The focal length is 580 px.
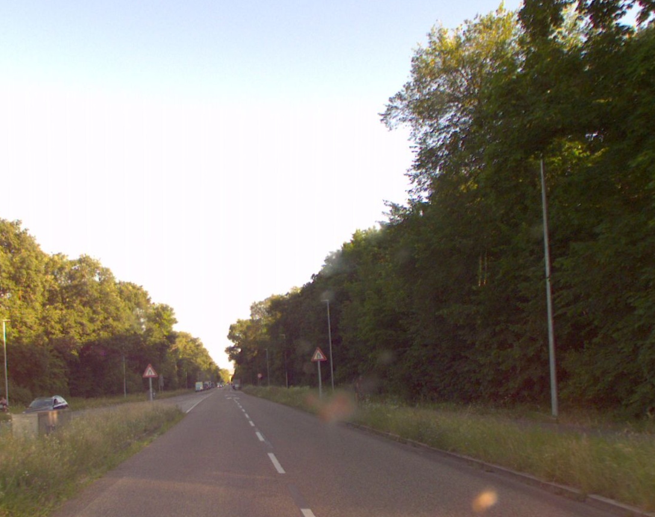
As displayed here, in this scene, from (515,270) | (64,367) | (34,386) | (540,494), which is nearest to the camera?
(540,494)

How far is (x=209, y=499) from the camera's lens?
7242 millimetres

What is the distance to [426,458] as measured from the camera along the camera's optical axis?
11934mm

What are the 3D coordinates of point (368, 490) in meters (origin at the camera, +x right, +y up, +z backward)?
(0.58, -3.22, -8.19)

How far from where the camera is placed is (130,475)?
904 cm

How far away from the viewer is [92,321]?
68.5m

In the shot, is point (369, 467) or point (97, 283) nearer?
point (369, 467)

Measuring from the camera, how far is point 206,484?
8249 mm

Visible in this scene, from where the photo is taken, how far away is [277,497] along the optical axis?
7524 mm

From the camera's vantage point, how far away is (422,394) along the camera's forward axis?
2953cm

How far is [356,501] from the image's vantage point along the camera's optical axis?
7424mm

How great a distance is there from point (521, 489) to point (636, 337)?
9124 mm

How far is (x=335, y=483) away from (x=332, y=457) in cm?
332

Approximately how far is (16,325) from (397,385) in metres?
42.4

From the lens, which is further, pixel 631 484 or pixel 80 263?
pixel 80 263

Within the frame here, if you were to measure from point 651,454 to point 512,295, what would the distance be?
16025 millimetres

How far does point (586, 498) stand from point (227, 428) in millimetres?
14475

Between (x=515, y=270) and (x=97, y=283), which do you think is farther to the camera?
(x=97, y=283)

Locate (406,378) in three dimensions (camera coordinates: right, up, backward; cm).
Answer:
(380, -604, -3063)

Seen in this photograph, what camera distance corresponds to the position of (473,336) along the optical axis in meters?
24.5

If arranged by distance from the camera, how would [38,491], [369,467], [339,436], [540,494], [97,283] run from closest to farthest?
[38,491]
[540,494]
[369,467]
[339,436]
[97,283]

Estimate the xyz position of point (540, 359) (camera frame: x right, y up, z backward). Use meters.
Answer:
(6.75, -3.39, -21.04)

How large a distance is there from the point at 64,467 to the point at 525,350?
17149mm
